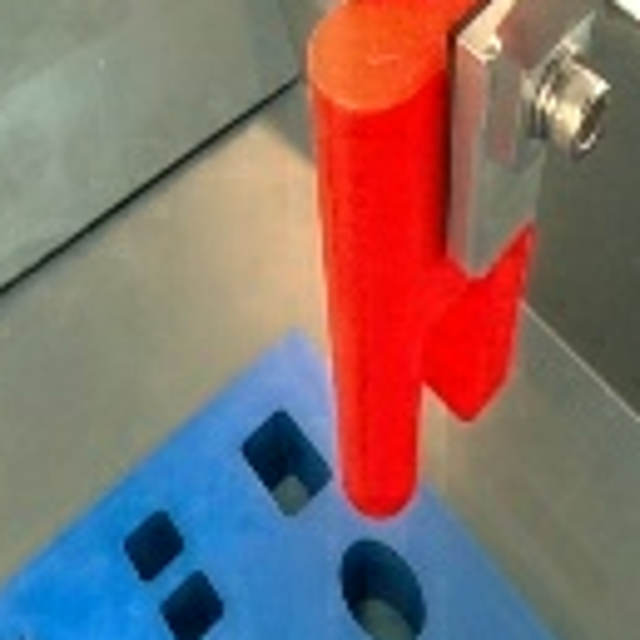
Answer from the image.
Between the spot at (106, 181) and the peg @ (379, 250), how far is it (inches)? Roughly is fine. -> About 18 inches, straight-line.
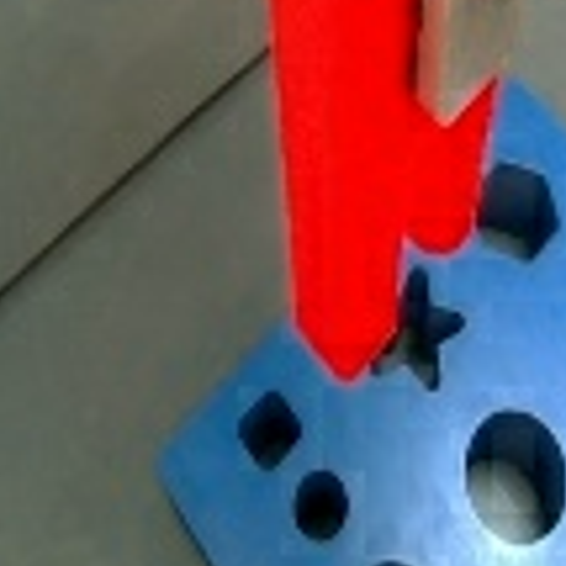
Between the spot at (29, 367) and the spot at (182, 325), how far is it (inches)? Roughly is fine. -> About 3 inches, straight-line.
